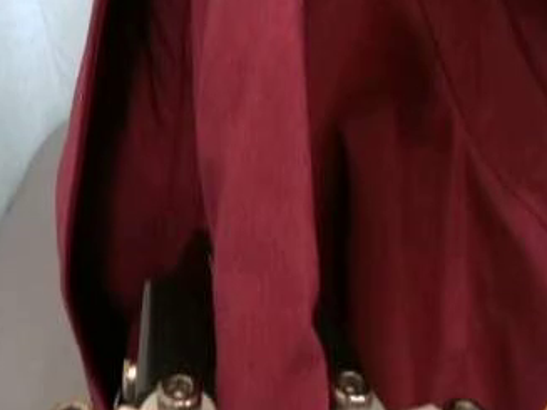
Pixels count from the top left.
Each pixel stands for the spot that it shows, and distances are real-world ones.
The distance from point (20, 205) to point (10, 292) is 0.118 m.
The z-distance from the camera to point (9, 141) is 0.694 m.
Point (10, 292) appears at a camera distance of 0.625 m.
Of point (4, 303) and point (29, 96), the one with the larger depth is point (29, 96).
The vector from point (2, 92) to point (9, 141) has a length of 0.050 m.
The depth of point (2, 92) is 0.676 m.
